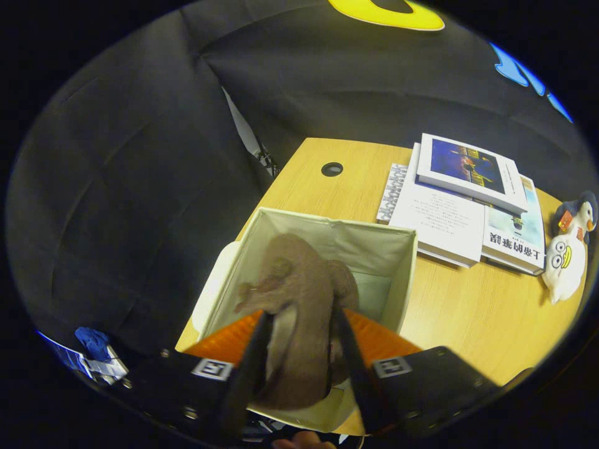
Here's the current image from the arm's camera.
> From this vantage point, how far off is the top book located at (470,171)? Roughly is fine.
270 mm
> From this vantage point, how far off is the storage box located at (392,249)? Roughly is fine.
231 mm
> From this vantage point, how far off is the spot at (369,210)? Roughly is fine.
420 mm
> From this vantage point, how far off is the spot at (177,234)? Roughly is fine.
710 mm
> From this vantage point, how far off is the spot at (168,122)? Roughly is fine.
524 mm
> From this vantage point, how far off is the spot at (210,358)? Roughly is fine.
67 mm
